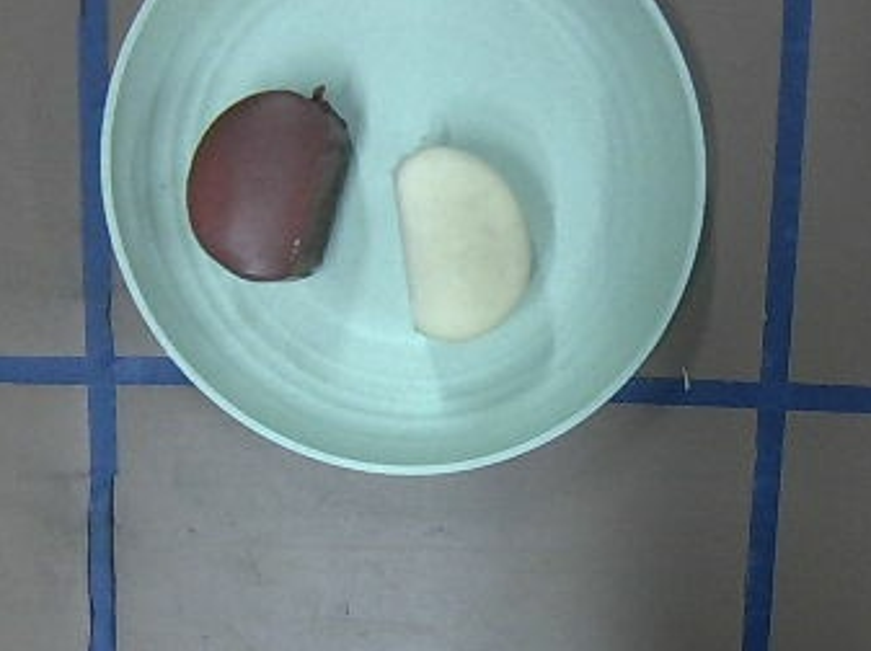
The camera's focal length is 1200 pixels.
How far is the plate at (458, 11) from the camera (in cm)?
39.9
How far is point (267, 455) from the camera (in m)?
0.44
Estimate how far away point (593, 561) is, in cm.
44.3
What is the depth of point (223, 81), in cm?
41.2
